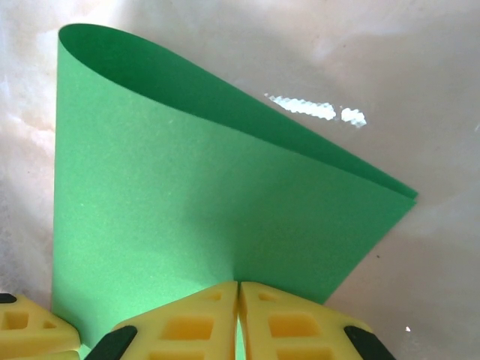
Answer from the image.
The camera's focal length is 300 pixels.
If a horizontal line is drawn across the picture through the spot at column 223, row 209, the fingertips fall below it.
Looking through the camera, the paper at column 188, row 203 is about 0.08 meters away.
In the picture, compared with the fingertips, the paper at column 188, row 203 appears higher.
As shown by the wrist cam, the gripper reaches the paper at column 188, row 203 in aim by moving up.
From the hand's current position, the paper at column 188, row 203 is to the left.
